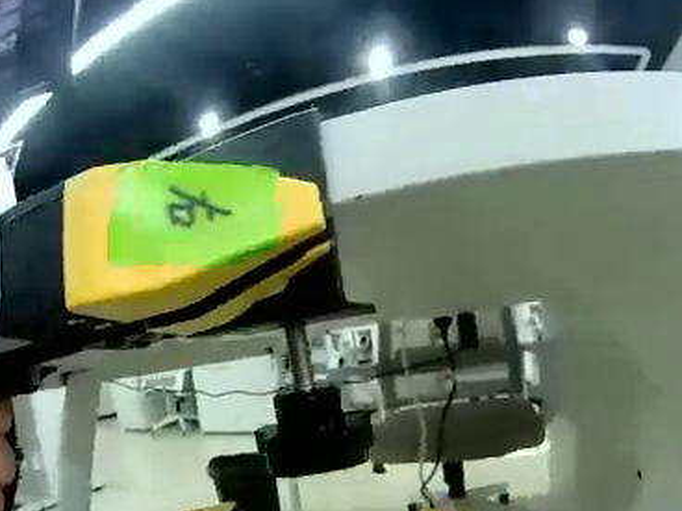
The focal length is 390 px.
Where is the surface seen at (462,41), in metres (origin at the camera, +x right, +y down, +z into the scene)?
(1.008, -1.842, 2.847)

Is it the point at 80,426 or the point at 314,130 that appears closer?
the point at 314,130

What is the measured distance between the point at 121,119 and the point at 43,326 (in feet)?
12.62

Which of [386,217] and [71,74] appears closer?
[386,217]

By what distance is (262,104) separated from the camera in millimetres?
3372

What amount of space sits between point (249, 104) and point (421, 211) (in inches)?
142.74

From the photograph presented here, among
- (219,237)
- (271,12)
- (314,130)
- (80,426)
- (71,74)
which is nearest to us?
(219,237)

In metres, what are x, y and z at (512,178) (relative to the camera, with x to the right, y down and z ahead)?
(0.038, -0.018, 0.081)

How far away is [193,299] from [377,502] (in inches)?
63.59

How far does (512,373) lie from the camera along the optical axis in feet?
3.80

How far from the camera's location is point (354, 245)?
112mm

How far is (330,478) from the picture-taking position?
5.545 ft

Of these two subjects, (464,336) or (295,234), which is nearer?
(295,234)

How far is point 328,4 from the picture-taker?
243.7cm

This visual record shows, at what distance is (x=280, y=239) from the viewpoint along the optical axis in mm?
69

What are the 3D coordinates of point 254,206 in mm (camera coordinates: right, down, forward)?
(-15, -9, 68)

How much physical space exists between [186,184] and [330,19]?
3.09 m

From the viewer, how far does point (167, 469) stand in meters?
2.02

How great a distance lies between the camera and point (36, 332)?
0.191 ft

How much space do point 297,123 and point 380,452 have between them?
3.124 ft

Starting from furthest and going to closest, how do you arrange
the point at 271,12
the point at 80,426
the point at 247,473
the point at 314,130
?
the point at 271,12, the point at 247,473, the point at 80,426, the point at 314,130

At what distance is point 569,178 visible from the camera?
0.08 meters

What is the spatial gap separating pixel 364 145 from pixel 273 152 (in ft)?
0.08
